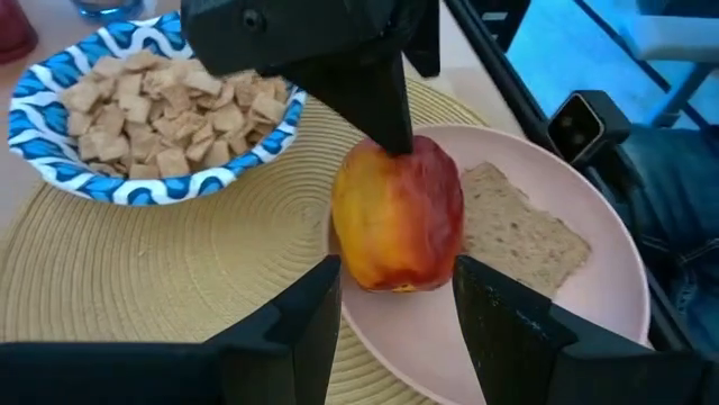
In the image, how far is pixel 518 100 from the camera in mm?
342

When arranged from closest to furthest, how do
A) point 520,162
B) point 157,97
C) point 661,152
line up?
point 157,97, point 520,162, point 661,152

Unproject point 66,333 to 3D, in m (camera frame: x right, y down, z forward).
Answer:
(-0.161, 0.069, 0.196)

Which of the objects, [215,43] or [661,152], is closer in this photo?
[215,43]

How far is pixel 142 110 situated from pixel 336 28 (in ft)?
0.643

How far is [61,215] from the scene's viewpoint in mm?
234

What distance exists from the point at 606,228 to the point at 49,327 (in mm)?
340

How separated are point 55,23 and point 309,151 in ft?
0.964

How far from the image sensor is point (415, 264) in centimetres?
16.7

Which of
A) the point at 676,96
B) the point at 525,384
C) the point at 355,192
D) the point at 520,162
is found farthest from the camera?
the point at 676,96

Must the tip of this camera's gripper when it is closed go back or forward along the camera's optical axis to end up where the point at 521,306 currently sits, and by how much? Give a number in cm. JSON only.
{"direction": "back", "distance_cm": 3.8}

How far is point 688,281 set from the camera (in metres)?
0.436

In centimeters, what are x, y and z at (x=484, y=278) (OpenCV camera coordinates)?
(2.9, 1.7, 8.7)

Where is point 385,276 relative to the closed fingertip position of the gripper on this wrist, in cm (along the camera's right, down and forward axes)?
(0.1, 1.4, 6.3)

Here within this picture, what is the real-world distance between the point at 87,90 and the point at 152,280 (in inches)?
5.30

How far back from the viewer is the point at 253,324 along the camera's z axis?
0.210ft

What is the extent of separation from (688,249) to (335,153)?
471 millimetres

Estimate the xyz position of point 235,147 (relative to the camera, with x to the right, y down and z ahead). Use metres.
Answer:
(-0.083, -0.038, 0.238)

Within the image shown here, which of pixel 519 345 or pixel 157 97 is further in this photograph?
pixel 157 97

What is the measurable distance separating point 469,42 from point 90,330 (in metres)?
0.429

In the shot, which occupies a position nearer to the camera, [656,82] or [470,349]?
[470,349]

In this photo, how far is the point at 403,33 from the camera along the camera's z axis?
11.4 centimetres

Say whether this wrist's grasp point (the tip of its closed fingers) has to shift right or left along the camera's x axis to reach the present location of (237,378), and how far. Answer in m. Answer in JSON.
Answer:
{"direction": "left", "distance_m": 0.023}

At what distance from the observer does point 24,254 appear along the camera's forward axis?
0.715ft

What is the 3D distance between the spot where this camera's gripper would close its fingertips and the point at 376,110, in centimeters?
7.4

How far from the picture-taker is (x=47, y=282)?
21.0cm

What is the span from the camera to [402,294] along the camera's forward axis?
0.718 ft
